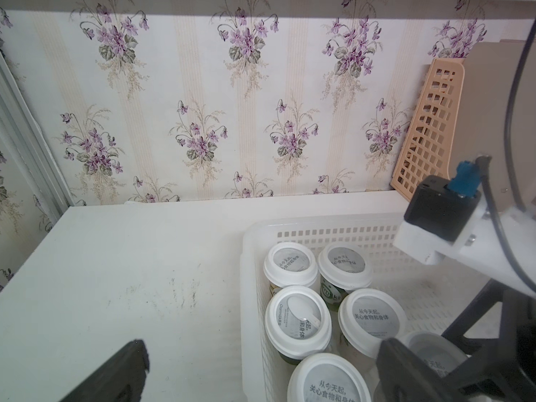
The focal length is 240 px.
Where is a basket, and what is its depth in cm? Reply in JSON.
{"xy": [425, 150], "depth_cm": 53.6}
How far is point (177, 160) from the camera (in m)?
0.557
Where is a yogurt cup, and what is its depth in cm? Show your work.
Position in the image: (329, 400)
Opposite edges: (287, 392), (369, 392)
Apparent size = 369 − 287 = 82 px
Physical size ≈ 6.9 cm
Distance = focal length × physical size / apparent size = 240 × 6.9 / 82 = 20.2 cm
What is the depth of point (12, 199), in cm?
45.3
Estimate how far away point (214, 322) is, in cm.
34.2
